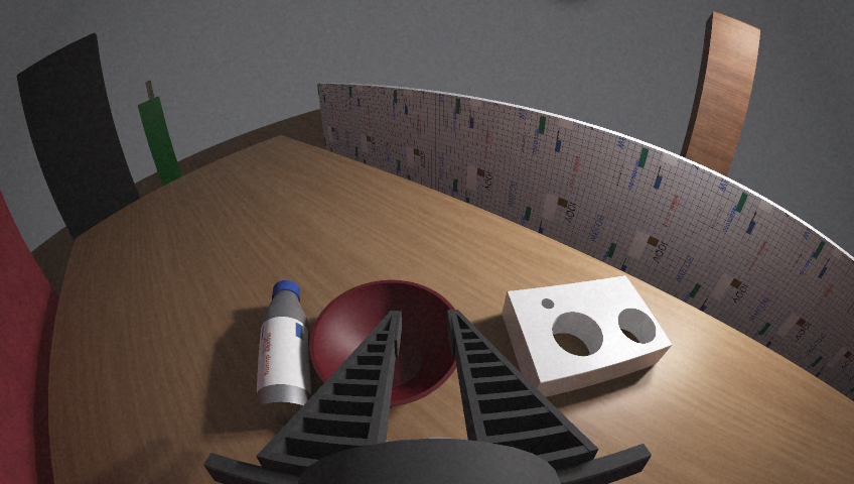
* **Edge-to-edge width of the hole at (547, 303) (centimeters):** 1.3
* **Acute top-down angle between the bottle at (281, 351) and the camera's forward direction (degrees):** 16
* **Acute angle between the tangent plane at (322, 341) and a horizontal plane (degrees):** 58
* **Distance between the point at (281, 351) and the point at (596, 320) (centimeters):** 27.5
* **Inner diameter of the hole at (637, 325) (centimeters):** 4.5
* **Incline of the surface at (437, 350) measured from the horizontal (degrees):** 45
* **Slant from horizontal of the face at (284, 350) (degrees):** 22
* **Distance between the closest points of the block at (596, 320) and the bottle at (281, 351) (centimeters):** 17.4
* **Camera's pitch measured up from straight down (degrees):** 53
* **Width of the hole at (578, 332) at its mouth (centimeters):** 5.0
